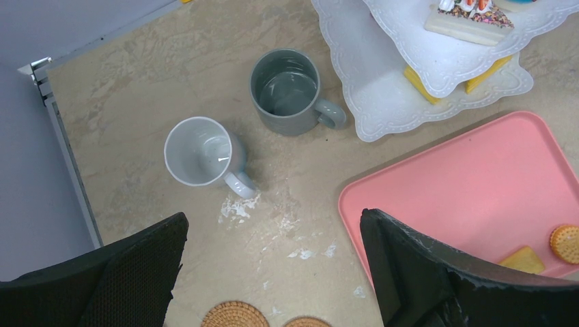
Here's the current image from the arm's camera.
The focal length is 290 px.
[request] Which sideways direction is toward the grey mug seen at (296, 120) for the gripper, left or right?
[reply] right
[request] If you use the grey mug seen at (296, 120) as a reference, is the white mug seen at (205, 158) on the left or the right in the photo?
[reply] left
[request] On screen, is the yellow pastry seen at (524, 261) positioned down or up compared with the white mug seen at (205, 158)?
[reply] down
